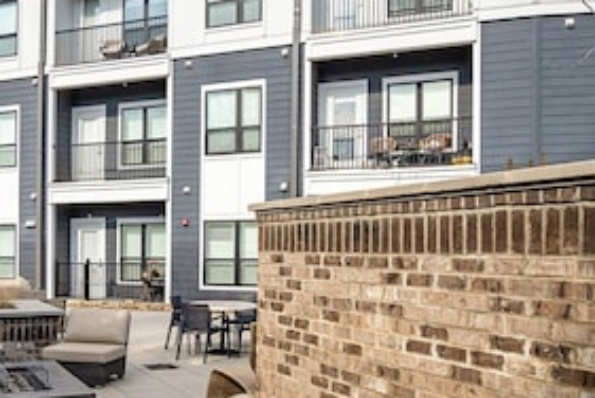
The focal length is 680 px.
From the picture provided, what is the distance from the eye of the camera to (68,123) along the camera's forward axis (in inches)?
777

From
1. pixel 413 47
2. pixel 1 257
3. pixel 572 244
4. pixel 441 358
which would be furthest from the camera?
pixel 1 257

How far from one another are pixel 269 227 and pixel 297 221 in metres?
0.44

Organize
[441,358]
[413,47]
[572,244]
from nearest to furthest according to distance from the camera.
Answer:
1. [572,244]
2. [441,358]
3. [413,47]

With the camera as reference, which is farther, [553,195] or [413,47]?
[413,47]

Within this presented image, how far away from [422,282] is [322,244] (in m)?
1.06

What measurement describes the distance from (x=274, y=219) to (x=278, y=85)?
1199 cm

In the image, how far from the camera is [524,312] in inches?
133

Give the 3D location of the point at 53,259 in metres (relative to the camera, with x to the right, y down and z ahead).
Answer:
(-7.09, 1.75, 18.94)

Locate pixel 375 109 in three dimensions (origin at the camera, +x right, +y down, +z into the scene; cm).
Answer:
(183, -221, 1725)

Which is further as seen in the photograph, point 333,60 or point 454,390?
point 333,60

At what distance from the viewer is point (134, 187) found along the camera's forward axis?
719 inches

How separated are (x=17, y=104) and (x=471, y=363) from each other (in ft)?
60.8

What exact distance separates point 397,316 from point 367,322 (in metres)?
0.29

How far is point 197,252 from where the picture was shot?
57.8 ft

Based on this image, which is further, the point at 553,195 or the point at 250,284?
the point at 250,284

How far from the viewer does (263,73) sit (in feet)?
56.8

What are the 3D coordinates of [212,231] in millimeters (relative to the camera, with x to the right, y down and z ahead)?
(-2250, 856, 17622)

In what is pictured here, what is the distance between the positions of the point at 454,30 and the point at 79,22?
36.0 feet

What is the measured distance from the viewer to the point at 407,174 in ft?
52.4

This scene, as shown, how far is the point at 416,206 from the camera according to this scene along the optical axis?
4.09m

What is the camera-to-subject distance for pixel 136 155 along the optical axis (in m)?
19.3

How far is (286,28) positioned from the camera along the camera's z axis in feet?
56.4
